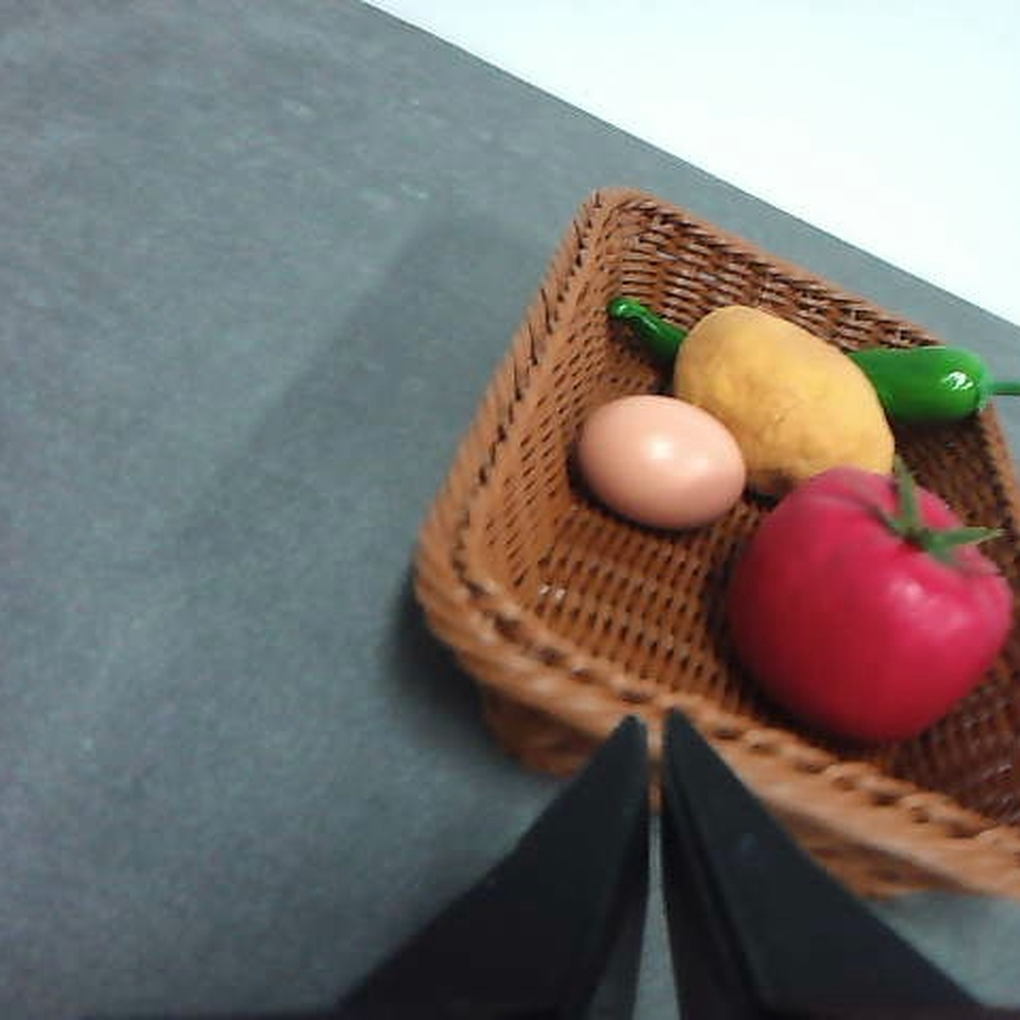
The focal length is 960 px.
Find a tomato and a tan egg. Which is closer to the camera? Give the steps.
Tomato: at (872, 608), depth ≈ 25.7 cm
Tan egg: at (661, 460), depth ≈ 31.2 cm
Compare the depths: 25.7 < 31.2
Closer to the camera: tomato
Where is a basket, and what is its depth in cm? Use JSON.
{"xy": [517, 617], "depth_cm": 20.6}
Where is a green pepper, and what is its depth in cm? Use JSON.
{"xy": [927, 381], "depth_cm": 40.0}
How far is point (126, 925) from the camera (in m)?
0.188
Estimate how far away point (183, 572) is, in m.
0.253
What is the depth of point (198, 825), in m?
0.208
